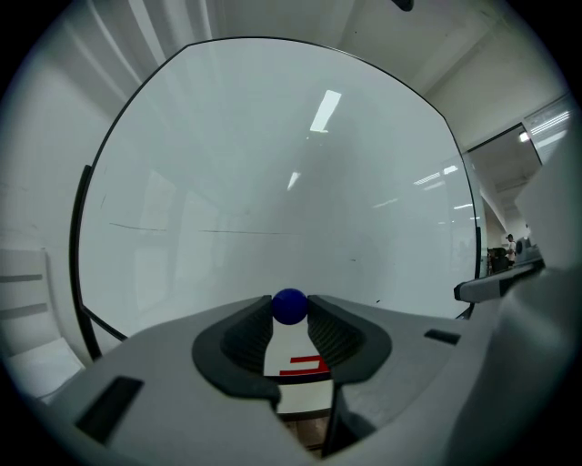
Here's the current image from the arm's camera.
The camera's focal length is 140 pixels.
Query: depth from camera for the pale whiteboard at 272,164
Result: The depth is 6.8in.
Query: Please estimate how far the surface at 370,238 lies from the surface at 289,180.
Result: That's roughly 5.6in.
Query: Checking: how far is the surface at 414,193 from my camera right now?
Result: Roughly 8.2in.
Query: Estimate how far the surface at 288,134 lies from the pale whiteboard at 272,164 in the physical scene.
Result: Roughly 2.4in in a straight line.
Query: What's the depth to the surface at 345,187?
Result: Roughly 7.3in from the viewpoint.
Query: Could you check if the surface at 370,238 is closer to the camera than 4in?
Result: nope
